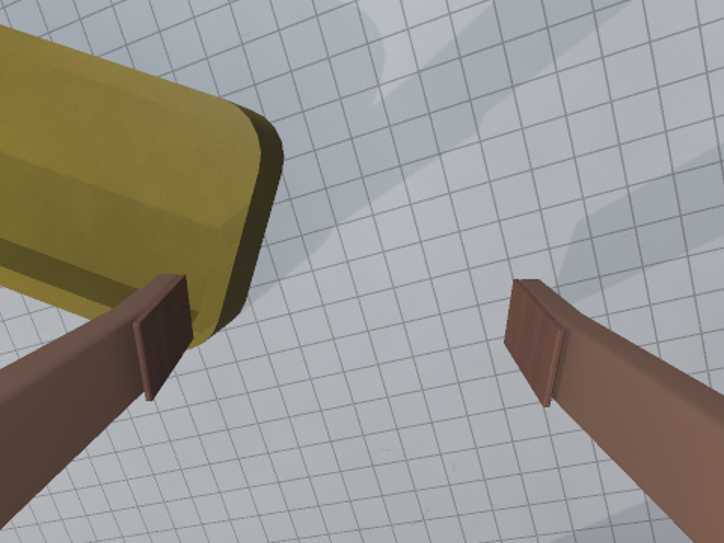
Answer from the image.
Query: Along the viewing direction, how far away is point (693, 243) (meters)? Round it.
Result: 0.14 m
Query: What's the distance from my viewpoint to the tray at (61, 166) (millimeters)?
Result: 156 mm
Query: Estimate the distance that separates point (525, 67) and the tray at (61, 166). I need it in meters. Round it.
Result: 0.16 m
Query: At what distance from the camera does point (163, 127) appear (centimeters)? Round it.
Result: 15 cm
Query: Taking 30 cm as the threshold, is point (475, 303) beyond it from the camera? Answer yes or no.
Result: no
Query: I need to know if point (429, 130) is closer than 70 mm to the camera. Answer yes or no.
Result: no
